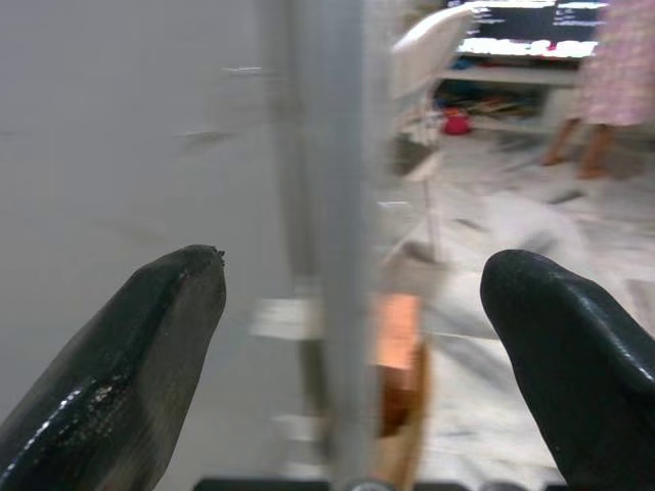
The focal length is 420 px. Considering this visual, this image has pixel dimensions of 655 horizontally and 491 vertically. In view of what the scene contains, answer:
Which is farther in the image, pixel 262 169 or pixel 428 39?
pixel 428 39

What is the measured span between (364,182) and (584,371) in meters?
0.150

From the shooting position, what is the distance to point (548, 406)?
7.7 centimetres

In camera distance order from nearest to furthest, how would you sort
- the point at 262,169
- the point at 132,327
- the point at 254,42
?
the point at 132,327, the point at 254,42, the point at 262,169

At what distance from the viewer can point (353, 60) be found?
0.172 m

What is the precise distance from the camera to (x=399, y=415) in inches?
33.89

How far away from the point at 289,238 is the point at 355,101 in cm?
7.9

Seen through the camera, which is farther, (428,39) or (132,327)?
(428,39)

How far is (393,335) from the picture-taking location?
2.763ft

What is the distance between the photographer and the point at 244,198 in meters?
0.211

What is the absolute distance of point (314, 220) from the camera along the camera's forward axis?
216mm

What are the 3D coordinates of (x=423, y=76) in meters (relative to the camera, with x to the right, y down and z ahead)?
(0.204, -0.368, 0.917)

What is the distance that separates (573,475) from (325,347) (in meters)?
0.212

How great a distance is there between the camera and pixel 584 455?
0.068 metres

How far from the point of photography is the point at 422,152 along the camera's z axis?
42.04 inches

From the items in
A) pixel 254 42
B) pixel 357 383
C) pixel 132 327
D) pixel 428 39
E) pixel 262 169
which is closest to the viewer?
pixel 132 327

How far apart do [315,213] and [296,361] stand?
0.121m

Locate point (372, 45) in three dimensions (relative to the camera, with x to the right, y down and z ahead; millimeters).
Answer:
(17, -83, 174)

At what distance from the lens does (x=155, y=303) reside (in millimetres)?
68

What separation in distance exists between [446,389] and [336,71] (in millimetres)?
919

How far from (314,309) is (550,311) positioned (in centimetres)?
18.7

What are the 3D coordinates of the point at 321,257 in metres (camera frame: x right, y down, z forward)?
(-0.004, 0.007, 0.230)

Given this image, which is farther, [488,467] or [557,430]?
[488,467]
